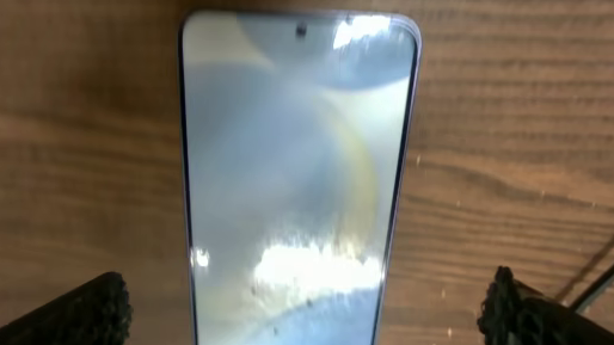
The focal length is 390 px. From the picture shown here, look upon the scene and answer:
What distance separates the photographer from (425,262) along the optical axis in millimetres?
162

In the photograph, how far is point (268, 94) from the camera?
0.431ft

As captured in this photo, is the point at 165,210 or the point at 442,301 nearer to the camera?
the point at 165,210

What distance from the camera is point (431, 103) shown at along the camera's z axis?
0.447 feet

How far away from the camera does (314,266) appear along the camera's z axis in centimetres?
15.9

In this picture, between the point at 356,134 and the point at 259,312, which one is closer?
the point at 356,134

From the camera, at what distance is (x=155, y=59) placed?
12.5 centimetres

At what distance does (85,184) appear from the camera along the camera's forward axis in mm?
140

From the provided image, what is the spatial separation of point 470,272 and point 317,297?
6.6 centimetres

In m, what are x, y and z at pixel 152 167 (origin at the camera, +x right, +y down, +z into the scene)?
(-0.055, -0.002, 0.139)

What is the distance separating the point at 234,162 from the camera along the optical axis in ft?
0.460

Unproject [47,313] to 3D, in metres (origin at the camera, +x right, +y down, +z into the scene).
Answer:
(-0.048, 0.026, 0.073)

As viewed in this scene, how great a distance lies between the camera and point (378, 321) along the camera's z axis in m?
0.172

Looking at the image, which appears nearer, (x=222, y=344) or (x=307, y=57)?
(x=307, y=57)

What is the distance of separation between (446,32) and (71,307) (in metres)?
0.128

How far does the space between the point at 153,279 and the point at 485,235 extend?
136 mm

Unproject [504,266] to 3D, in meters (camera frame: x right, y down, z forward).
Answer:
(0.084, 0.040, 0.165)

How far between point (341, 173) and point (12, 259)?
0.427ft

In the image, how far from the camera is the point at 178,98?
0.130 meters

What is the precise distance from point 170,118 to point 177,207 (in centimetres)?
3.4
